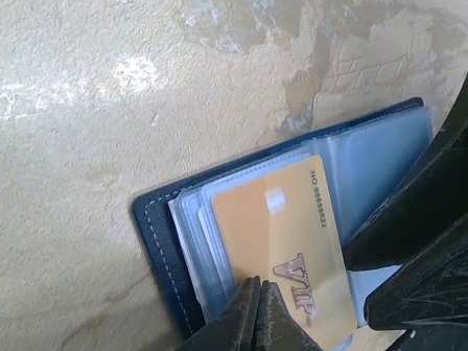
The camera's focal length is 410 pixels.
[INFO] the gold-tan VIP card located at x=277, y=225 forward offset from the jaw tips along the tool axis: 1 in
